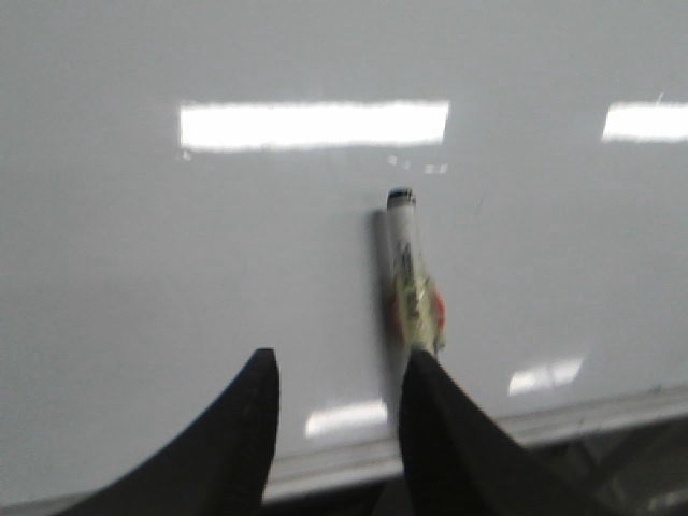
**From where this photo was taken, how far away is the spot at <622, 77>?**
358 millimeters

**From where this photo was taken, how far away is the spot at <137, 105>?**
243 millimeters

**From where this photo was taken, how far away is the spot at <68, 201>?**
227 millimeters

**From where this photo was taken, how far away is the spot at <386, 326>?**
268 millimeters

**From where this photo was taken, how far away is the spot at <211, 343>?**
238 millimeters

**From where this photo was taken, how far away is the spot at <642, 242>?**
338 millimeters

